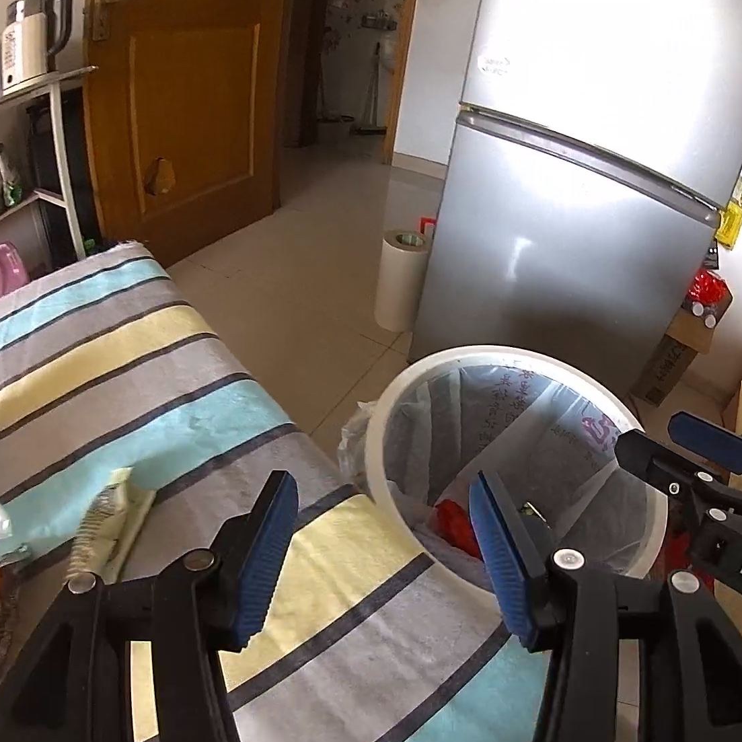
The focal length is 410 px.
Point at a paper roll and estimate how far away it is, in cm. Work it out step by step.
Position in the image: (402, 278)
Edge pixels: (391, 331), (408, 231)
Span in the image = sqrt((408 - 391)^2 + (331 - 231)^2) = 101 px
Actual span: about 27.2 cm
Distance from the camera = focal length * actual span / span in the image = 410 * 27.2 / 101 = 110.4 cm
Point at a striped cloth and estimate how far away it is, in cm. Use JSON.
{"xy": [136, 386], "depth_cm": 22.5}
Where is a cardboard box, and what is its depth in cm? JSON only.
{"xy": [681, 344], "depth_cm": 89.3}
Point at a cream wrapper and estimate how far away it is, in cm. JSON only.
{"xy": [108, 527], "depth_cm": 14.7}
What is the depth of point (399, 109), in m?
2.156
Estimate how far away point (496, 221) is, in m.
0.668
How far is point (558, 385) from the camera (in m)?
0.358
